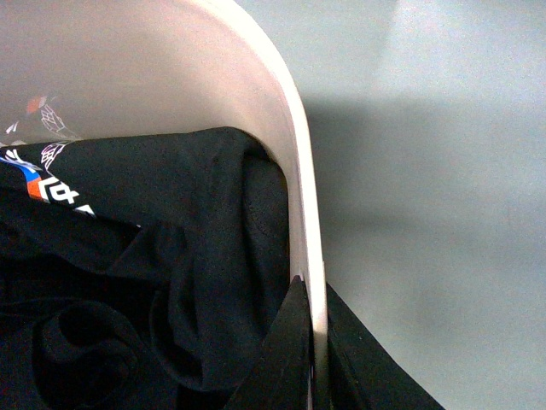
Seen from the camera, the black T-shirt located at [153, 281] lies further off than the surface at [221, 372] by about 8.8 cm.
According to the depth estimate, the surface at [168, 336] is 19.1 cm from the camera.
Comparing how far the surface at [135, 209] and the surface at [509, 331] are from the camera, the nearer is the surface at [135, 209].
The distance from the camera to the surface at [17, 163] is 22.4 cm.
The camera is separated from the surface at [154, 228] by 21.4 cm.
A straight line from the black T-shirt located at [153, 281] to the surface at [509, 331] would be 29.3 cm long.
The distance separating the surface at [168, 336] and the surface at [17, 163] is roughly 15.4 cm.
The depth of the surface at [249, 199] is 14.0 cm.
